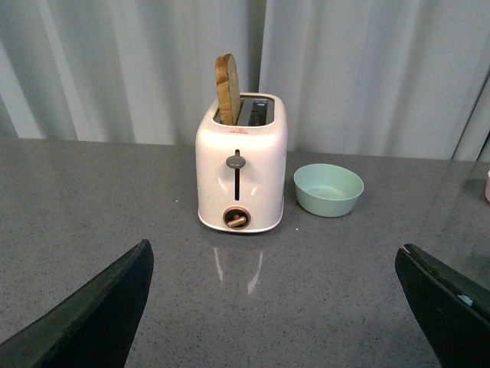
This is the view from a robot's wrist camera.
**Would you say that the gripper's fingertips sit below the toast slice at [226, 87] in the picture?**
yes

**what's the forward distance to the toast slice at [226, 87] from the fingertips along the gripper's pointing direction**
36.1 centimeters

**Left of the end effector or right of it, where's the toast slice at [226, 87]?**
left

